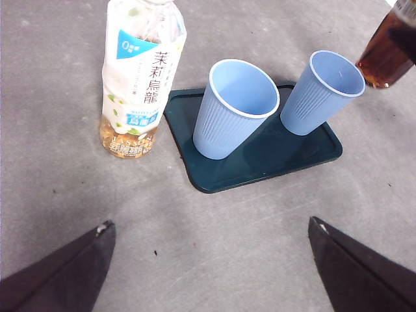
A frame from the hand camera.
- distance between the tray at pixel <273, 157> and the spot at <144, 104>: 0.217 metres
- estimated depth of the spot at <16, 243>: 0.275 metres
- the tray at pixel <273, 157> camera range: 0.422 metres
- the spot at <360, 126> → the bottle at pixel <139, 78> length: 0.430 metres
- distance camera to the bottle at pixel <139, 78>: 0.246 metres
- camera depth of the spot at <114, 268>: 0.290 metres
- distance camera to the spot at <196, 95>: 0.440 metres
